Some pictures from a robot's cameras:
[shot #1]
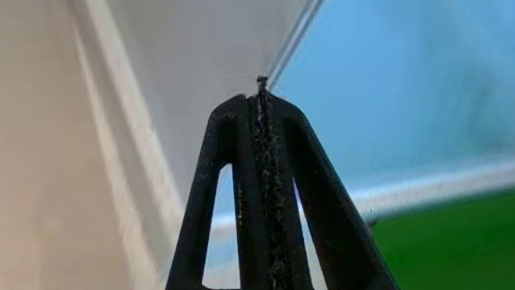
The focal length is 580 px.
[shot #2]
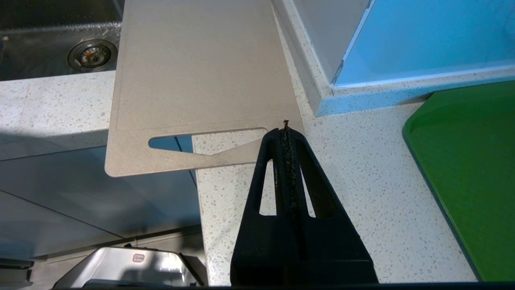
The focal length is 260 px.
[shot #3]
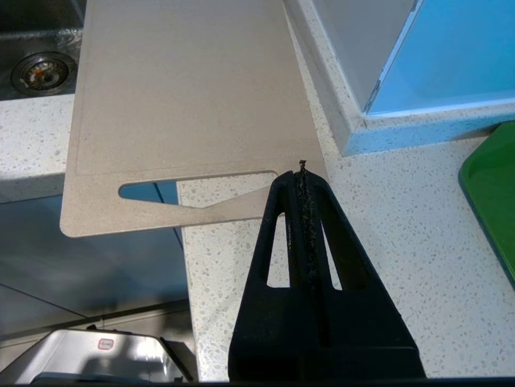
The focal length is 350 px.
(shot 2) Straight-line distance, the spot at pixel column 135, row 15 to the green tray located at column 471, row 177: 518 mm.
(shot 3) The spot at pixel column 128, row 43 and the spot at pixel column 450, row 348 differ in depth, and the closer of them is the spot at pixel column 450, row 348.
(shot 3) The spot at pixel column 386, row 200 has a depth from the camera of 315 mm.
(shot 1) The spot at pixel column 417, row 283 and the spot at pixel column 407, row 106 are 149 mm apart.
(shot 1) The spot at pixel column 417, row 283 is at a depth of 445 mm.
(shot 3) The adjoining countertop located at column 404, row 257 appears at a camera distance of 288 mm.
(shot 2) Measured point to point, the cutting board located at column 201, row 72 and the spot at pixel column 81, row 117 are 159 mm apart.
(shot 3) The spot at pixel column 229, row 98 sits 355 mm from the camera.
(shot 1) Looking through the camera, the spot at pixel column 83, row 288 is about 341 mm away.
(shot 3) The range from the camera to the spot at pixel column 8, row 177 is 311 mm.
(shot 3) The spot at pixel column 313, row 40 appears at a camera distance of 367 mm.
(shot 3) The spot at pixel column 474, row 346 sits 255 mm from the camera.
